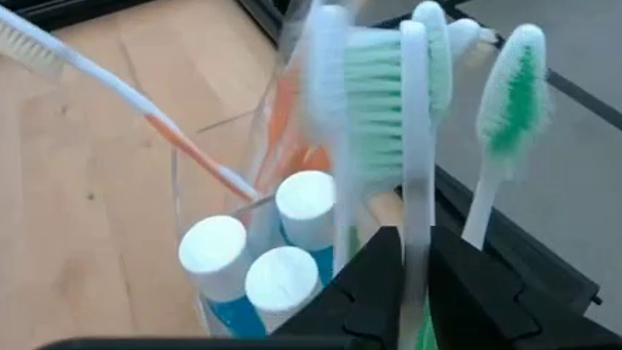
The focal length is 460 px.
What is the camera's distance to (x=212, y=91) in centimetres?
37.1

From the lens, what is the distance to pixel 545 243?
3.685 feet

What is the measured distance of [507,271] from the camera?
75 mm

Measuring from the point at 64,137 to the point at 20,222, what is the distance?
0.078m

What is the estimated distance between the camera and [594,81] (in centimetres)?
148.9

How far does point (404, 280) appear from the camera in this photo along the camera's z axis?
0.314 ft

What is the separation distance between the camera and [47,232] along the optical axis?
29.9 cm

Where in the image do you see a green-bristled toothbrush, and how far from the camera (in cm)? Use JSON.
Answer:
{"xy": [401, 78], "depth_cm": 9.2}

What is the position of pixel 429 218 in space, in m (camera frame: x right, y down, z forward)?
(0.025, 0.009, 0.092)

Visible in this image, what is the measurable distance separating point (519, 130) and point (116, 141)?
0.310m

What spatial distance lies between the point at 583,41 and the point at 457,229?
71.56 inches

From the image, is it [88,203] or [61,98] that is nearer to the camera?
[88,203]

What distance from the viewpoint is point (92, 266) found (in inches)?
10.84

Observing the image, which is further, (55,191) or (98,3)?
(98,3)

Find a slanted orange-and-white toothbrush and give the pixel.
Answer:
(127, 93)

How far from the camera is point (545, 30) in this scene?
173.2cm

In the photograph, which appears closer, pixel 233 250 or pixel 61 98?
pixel 233 250

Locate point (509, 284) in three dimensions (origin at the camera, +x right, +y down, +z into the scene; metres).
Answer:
(0.032, 0.018, 0.070)

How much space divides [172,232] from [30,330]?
8.3cm
